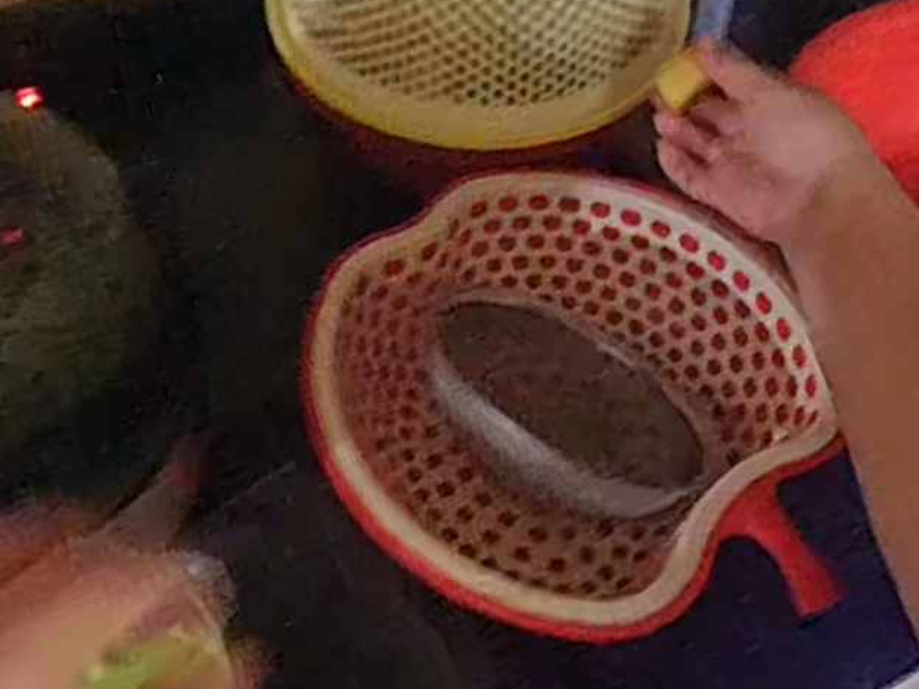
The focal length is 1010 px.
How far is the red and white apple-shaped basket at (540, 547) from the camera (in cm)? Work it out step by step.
Opposite edges: (304, 407), (829, 407)
Physical span ≈ 29.7 cm
Span in pixels = 829 - 304 = 525 px
Distance = focal length · physical span / span in pixels = 1010 · 29.7 / 525 = 57.1 cm
